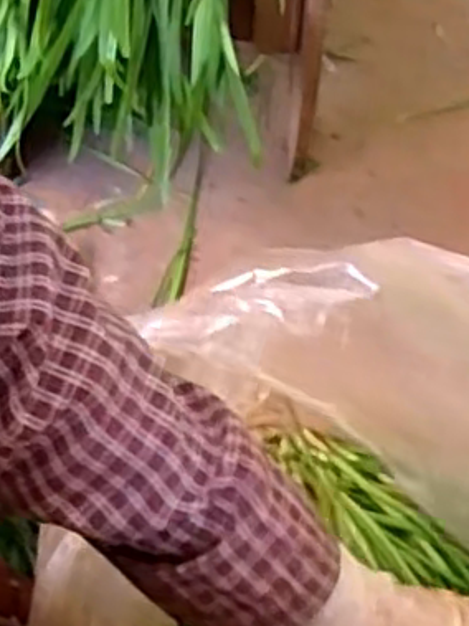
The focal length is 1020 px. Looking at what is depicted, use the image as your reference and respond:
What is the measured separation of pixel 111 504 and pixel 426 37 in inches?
27.17

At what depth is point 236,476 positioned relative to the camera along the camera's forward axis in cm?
45.2

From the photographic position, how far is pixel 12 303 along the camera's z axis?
0.400m

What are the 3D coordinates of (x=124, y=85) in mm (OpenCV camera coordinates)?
(-71, -147, 642)

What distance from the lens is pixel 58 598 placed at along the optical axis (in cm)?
54.5

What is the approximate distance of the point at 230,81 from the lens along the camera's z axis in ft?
2.167

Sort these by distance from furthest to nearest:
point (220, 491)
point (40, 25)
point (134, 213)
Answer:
point (134, 213)
point (40, 25)
point (220, 491)

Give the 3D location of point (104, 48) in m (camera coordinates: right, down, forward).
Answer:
(-0.082, -0.166, 0.623)

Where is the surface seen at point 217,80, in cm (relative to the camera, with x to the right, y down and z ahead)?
(-1.1, -15.2, 65.4)

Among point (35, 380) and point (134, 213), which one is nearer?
point (35, 380)

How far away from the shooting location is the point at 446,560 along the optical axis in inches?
24.27

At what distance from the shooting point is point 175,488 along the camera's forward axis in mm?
443

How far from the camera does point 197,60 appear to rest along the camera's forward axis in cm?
64.7

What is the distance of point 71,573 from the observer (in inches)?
21.42

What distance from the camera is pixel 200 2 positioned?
64.7 cm

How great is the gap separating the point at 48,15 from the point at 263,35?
23.2 cm

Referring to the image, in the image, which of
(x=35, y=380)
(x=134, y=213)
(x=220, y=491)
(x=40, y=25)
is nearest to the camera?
(x=35, y=380)

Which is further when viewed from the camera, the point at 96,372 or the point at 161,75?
the point at 161,75

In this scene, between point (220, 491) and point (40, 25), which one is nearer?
point (220, 491)

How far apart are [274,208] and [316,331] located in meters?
0.378

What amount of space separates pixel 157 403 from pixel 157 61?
29.2cm

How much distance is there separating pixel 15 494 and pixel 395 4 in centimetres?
72.8

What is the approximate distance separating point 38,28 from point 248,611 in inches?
14.70
